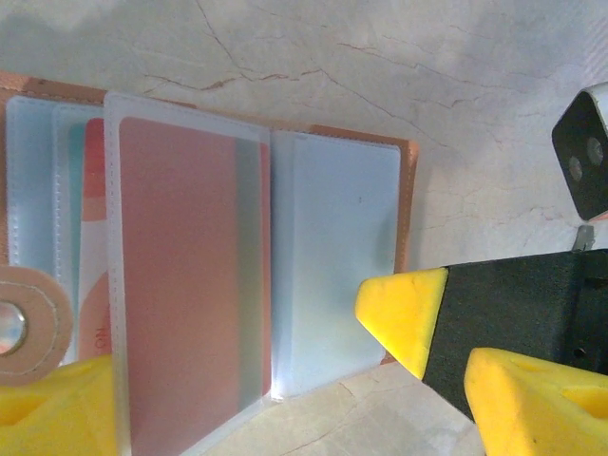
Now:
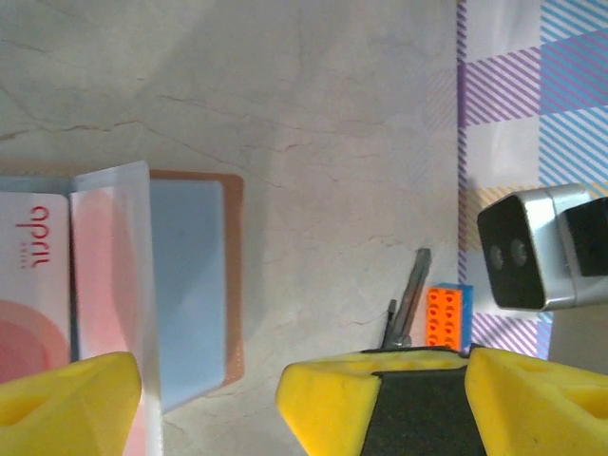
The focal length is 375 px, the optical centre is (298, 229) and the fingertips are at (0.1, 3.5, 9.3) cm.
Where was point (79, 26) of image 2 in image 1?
out of view
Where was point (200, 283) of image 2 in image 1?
[374, 249]
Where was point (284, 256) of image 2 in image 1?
[446, 221]
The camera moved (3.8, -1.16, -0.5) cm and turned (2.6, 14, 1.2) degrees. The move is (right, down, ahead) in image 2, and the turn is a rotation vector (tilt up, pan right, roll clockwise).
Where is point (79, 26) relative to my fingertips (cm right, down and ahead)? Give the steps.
In image 1: out of view, so can't triangulate
Estimated depth ≈ 13.7 cm
Right of the camera = (x − centre x) × depth / focal length = (79 − 298) × 13.7 / 375 = -8.0 cm
Down from the camera = (y − centre y) × depth / focal length = (26 − 229) × 13.7 / 375 = -7.4 cm
From the fingertips = (right, down, depth) − fingertips = (-8.0, -7.4, 13.7) − (0.1, 3.5, 9.3) = (-8.1, -10.9, 4.4) cm
Between the fingers? no
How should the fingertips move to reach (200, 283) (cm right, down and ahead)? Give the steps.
In image 1: (374, 249)
Lens distortion: small
With the camera's turn undone = (374, 249) rotated by (-2.6, -14, -1.2) degrees = (282, 265)
Parallax in x = 282 − 200 = 82 px
Pixels from centre = 282 − 298 = -16 px
Depth = (focal length × move right − pixels from centre × move ahead) / parallax = (375 × 3.8 − (-16) × (-0.5)) / 82 = (1425 − 8) / 82 = 1417 / 82 = 17.3 cm
Right of the camera = (x − centre x) × depth / focal length = (200 − 298) × 17.3 / 375 = -4.5 cm
Down from the camera = (y − centre y) × depth / focal length = (283 − 229) × 17.3 / 375 = 2.5 cm
From the fingertips = (right, down, depth) − fingertips = (-4.5, 2.5, 17.3) − (0.1, 3.5, 9.3) = (-4.6, -1.0, 8.0) cm
Between the fingers? no
